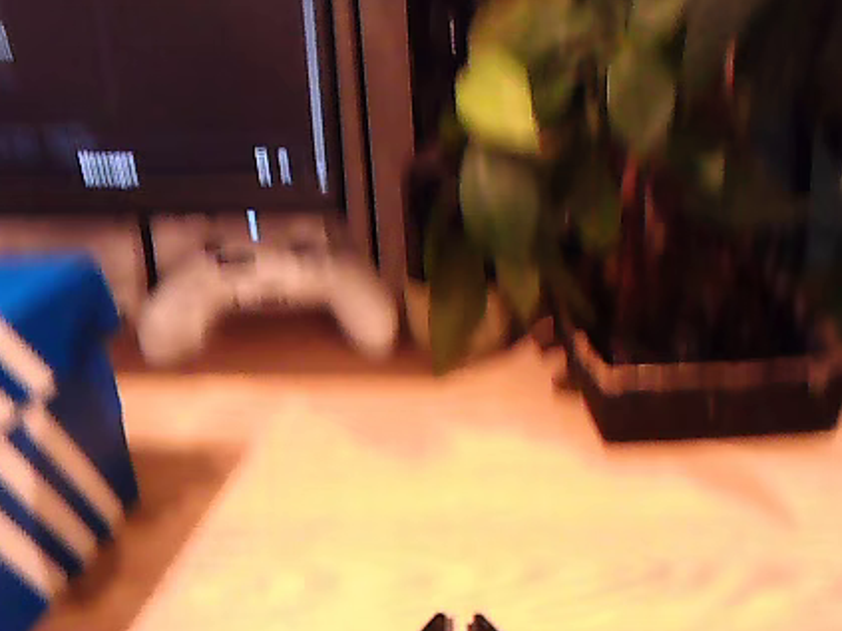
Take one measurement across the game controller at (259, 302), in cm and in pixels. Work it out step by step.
Real size ≈ 15.4 cm
Opposite edges: (141, 306), (392, 299)
Size in pixels = √((392 − 141)² + (306 − 299)²) = 251 px
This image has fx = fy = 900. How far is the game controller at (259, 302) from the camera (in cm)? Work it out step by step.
Depth = focal length × real size ÷ size in pixels = 900 × 15.4 ÷ 251 = 55.2 cm
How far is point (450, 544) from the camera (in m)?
0.39
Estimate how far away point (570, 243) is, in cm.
45.6
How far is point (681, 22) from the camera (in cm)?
35.5
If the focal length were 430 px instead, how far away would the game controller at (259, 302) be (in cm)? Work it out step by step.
Depth = focal length × real size ÷ size in pixels = 430 × 15.4 ÷ 251 = 26.4 cm
